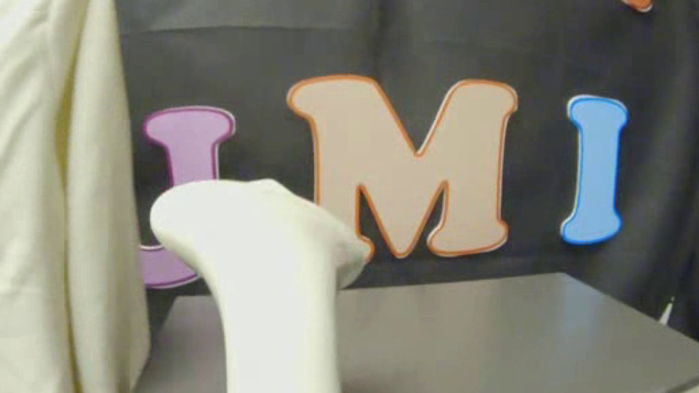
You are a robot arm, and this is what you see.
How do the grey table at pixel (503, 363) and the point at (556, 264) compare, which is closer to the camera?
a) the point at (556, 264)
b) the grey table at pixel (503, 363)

b) the grey table at pixel (503, 363)

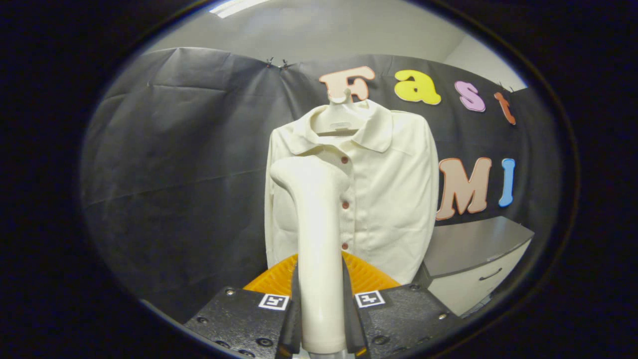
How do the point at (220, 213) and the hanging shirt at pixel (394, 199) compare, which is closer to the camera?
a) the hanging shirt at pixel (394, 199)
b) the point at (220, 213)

a) the hanging shirt at pixel (394, 199)

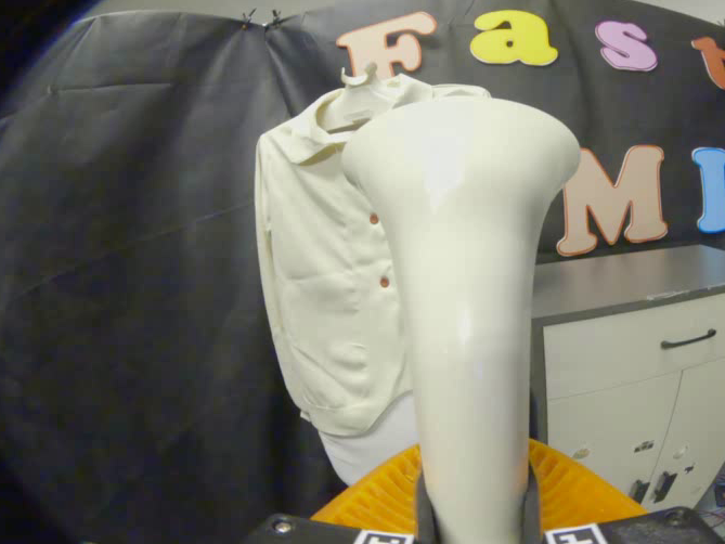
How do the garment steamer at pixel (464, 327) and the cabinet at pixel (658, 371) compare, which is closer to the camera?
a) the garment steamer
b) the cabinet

a) the garment steamer

